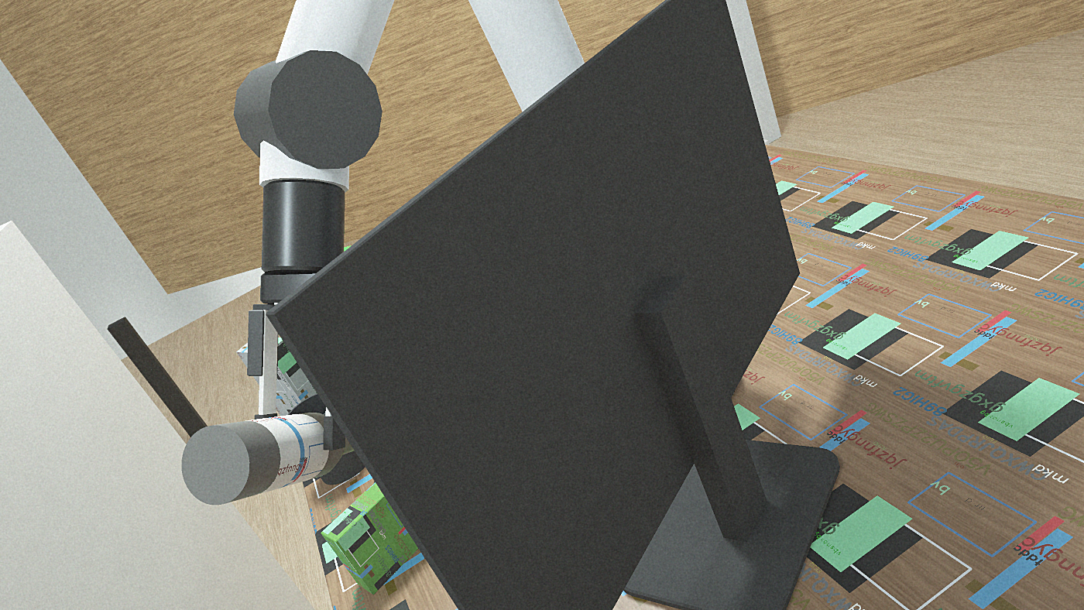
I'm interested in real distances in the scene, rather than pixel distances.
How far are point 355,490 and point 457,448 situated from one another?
0.66m

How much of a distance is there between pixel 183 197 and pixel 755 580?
5.76 meters

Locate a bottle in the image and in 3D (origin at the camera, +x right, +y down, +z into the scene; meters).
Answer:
[256,457], at (-0.217, 0.116, 0.588)

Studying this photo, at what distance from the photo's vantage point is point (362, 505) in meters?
0.89

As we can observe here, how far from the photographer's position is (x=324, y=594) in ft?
7.85

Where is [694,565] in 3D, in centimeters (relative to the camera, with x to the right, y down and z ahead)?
(14.6, 25.0, 74.1)

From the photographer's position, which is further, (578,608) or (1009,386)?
(1009,386)

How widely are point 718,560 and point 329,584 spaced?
1.586 ft

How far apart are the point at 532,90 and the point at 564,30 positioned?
6.4 centimetres

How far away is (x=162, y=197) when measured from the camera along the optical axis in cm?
567.5

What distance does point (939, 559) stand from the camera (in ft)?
2.17

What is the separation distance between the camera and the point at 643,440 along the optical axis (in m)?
0.65

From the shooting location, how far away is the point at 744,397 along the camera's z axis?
93.6 cm

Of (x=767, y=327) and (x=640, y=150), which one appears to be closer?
(x=640, y=150)

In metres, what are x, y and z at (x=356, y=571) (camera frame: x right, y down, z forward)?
(-0.210, 0.302, 0.876)

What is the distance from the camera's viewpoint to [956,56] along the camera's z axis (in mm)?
3948

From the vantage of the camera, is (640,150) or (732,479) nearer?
(640,150)

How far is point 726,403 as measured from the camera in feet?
2.33
